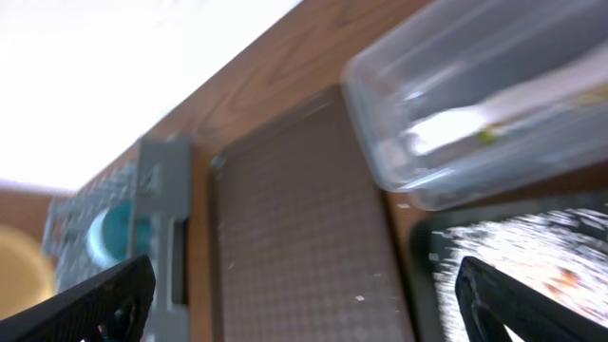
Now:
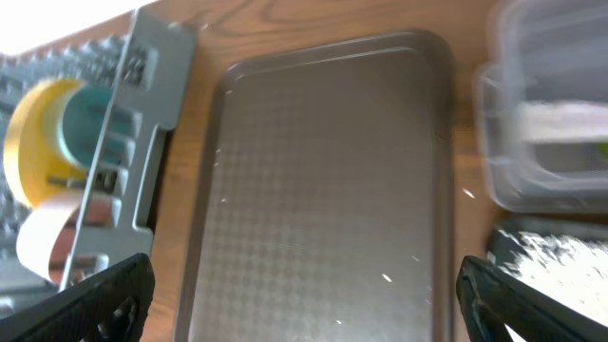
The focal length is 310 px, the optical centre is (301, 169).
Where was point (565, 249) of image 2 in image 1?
[486, 232]
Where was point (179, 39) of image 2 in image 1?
[176, 147]
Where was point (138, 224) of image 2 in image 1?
[174, 303]
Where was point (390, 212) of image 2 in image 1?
[349, 240]
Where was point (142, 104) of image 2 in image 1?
[156, 206]
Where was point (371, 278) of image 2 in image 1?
[348, 302]
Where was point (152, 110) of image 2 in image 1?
[166, 208]
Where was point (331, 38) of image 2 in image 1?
[278, 112]
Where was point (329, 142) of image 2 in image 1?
[293, 195]
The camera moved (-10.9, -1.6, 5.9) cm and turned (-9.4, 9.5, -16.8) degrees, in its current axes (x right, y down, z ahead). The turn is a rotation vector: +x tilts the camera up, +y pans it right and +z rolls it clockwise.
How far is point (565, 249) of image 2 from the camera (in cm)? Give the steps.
Same point in image 1: (486, 232)
Lens distortion: small
Without the rotation = (486, 232) rotated by (9.4, -9.5, 16.8) degrees = (403, 217)
Shift in x = 403 - 565 = -162 px
Pixels from centre = 403 - 301 = 102 px
Depth = (focal length × move right - pixels from centre × move ahead) / shift = (310 × (-10.9) - 102 × 5.9) / (-162) = (-3379 - 601.8) / (-162) = -3980.8 / (-162) = 24.6 cm
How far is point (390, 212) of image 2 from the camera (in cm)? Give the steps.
Same point in image 1: (349, 240)
Lens distortion: small
Without the rotation = (349, 240) rotated by (9.4, -9.5, 16.8) degrees = (283, 191)
Shift in x = 283 - 390 = -107 px
Pixels from centre = 283 - 301 = -18 px
Depth = (focal length × move right - pixels from centre × move ahead) / shift = (310 × (-10.9) - (-18) × 5.9) / (-107) = (-3379 - (-106.2)) / (-107) = -3272.8 / (-107) = 30.6 cm
